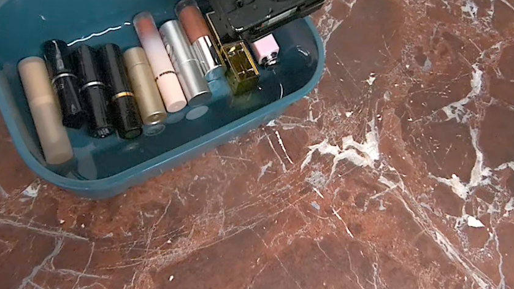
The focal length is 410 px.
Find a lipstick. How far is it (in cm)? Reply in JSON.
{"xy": [144, 23], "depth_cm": 37.4}
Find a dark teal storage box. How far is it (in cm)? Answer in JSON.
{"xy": [79, 5], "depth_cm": 34.7}
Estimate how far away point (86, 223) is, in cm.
31.6
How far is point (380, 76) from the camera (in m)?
0.437
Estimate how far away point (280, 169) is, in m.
0.368
